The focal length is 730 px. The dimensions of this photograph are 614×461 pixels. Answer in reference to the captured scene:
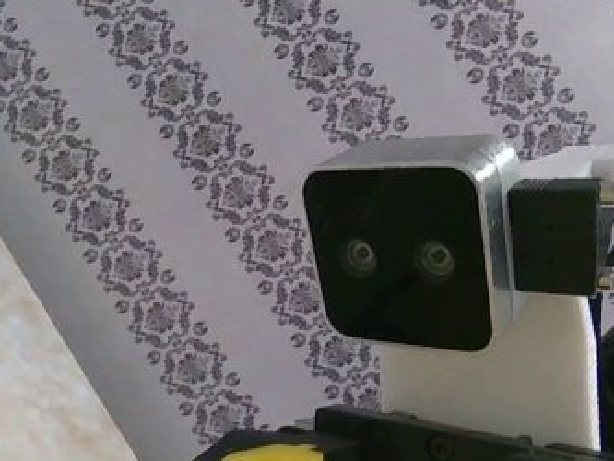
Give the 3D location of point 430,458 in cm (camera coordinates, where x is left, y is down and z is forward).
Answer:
(-2.6, 4.9, 15.4)

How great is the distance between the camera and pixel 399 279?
0.151 meters

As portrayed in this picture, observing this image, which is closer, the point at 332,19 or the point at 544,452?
the point at 544,452

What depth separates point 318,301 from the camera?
2.281ft

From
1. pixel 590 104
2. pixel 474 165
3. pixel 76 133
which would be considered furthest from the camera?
pixel 76 133

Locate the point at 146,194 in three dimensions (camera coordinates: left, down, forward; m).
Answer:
(0.158, -0.035, 0.711)

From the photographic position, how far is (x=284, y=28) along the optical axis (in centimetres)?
69.7

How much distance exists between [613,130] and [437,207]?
589 millimetres

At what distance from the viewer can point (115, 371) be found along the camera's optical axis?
71.2 cm

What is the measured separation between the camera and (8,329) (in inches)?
22.87

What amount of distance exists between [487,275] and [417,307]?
1.7cm

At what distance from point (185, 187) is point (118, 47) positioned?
15.2cm

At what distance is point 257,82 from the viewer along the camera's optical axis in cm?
70.0

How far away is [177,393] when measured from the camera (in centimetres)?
70.7

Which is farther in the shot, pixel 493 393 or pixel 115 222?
pixel 115 222

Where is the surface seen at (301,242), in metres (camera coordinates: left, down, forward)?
(0.006, 0.012, 0.697)

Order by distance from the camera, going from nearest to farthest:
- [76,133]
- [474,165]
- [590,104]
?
[474,165], [590,104], [76,133]

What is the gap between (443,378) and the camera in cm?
16.0

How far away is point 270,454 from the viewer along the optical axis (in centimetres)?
14.9

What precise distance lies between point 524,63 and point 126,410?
503 millimetres

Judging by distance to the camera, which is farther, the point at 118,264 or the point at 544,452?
the point at 118,264

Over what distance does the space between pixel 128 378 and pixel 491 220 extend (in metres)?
0.630

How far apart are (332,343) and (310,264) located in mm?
79
